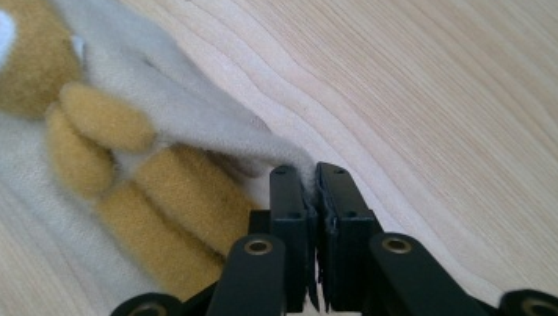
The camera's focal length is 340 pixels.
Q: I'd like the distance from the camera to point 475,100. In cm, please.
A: 19.8 cm
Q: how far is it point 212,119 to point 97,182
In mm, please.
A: 46 mm
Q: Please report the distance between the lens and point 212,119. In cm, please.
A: 11.4 cm
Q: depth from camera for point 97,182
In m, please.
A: 0.117 m
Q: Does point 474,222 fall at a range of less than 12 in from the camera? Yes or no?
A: yes
